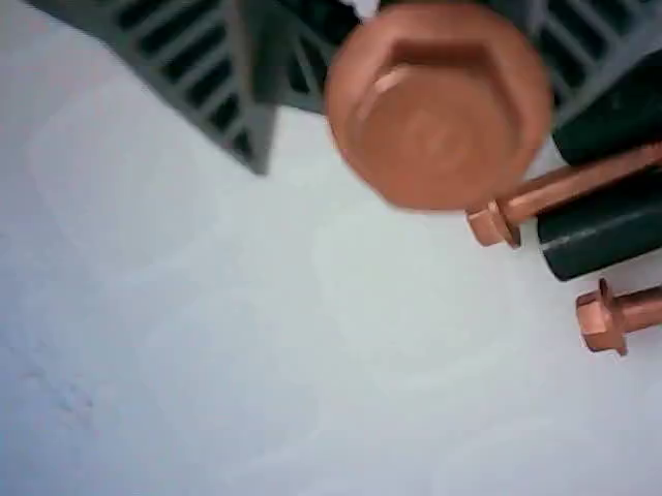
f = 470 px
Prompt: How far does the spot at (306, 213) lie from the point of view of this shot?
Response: 0.281 m

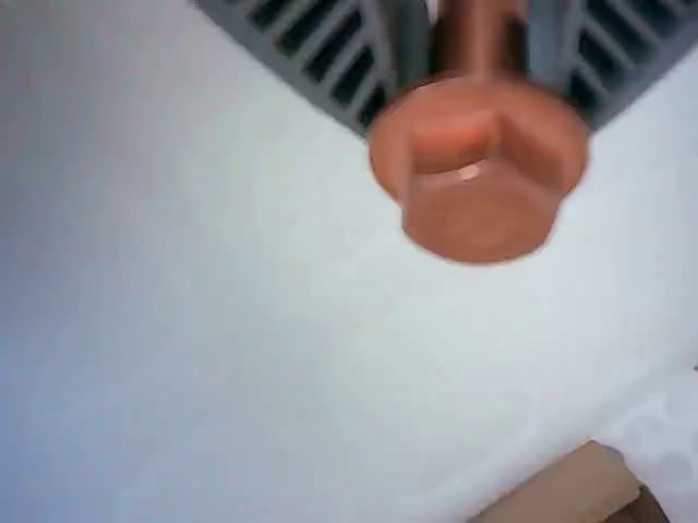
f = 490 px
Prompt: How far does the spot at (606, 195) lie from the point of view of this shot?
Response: 0.293 m

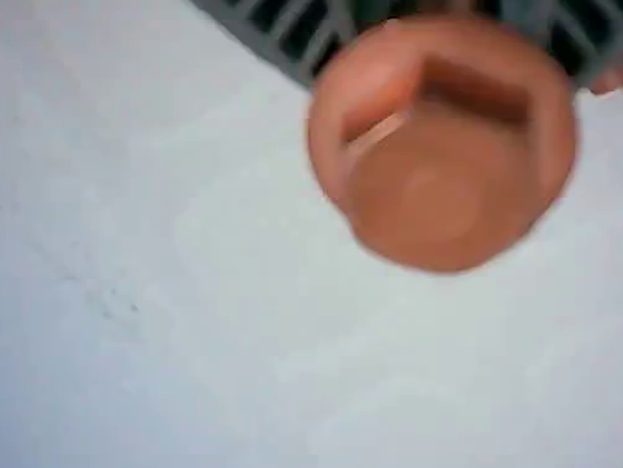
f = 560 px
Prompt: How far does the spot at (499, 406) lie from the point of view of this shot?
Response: 0.240 m

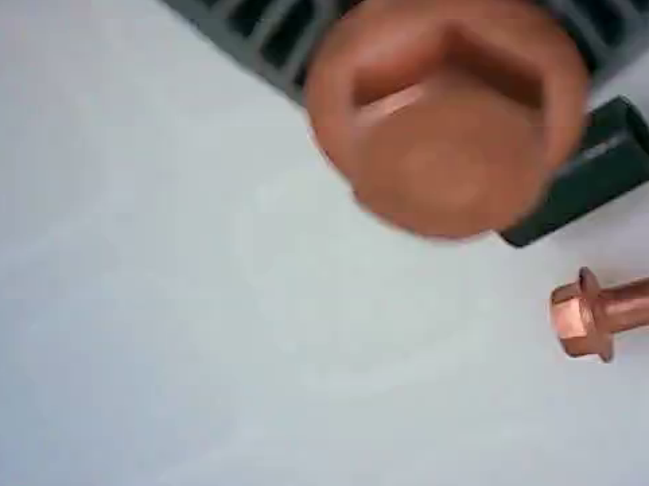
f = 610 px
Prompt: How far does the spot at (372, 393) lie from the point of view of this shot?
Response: 0.289 m

